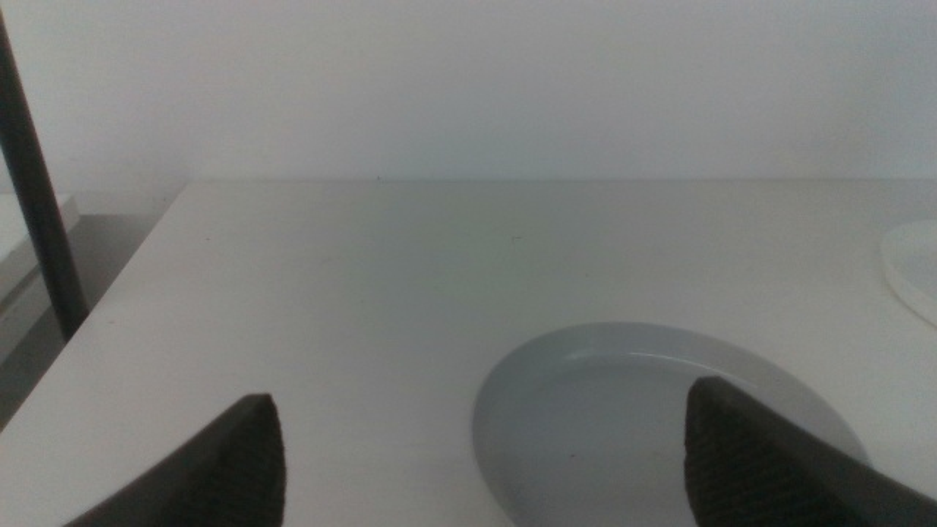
[request] In gripper coordinates, how is the dark pole located at 18,131 offset from the fingertips? Use a full sentence.
[reply] The end effector reaches the dark pole located at 18,131 with its fingertips after moving 9.7 in left, 0.2 in up and 10.4 in forward.
